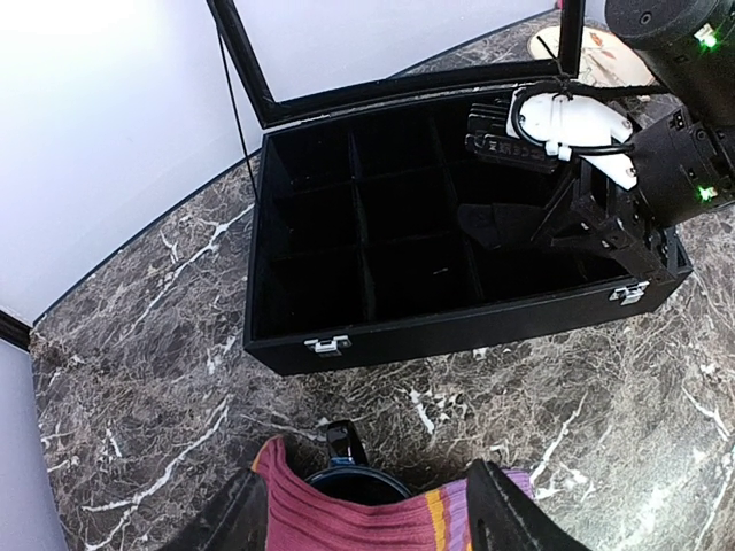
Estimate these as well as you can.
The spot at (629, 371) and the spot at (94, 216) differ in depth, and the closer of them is the spot at (629, 371).
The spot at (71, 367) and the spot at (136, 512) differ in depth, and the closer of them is the spot at (136, 512).
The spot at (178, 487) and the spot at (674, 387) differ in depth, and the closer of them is the spot at (674, 387).
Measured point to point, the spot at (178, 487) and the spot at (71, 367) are 232 millimeters apart.
